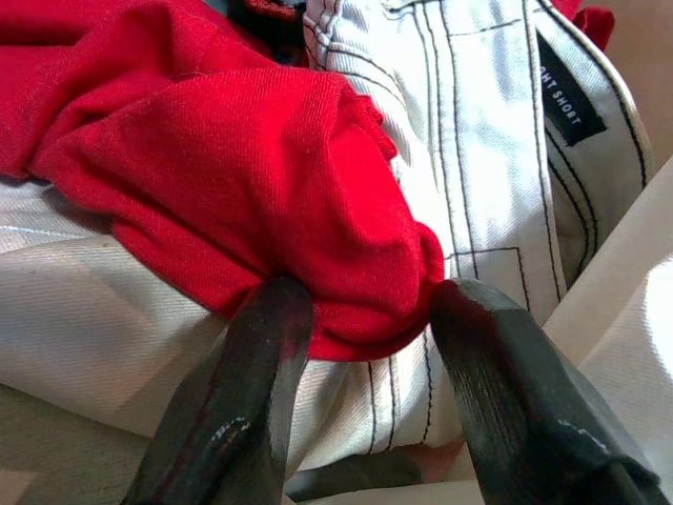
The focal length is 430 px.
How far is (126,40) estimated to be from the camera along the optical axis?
10.0 cm

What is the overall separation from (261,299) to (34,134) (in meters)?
0.071

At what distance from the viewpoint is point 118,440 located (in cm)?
11.4

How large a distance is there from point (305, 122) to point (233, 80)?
0.017 m

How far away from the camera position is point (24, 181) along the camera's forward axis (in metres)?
0.110

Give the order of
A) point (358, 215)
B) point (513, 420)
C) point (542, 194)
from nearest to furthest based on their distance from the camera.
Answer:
point (513, 420)
point (358, 215)
point (542, 194)

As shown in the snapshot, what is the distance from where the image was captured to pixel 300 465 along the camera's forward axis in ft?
0.392

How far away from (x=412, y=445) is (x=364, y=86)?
0.371 ft

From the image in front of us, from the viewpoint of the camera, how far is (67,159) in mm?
99

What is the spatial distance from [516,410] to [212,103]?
3.07 inches

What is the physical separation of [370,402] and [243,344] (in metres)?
0.058

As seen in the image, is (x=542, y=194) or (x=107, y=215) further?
(x=542, y=194)

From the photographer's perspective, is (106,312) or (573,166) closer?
(106,312)

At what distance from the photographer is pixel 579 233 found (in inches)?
6.55

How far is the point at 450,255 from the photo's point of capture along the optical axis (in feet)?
0.451

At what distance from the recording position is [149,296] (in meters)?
0.102

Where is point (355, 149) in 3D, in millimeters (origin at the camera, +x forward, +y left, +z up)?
(100, -3, 25)

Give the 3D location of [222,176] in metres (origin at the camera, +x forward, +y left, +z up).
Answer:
(0.091, 0.025, 0.017)

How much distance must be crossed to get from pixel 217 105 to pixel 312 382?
0.072 m

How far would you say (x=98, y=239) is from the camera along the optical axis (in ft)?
0.337

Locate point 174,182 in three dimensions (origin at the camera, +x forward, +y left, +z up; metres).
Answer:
(0.095, 0.037, 0.016)

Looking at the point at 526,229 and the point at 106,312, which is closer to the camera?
the point at 106,312

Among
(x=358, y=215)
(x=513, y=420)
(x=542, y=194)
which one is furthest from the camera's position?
(x=542, y=194)
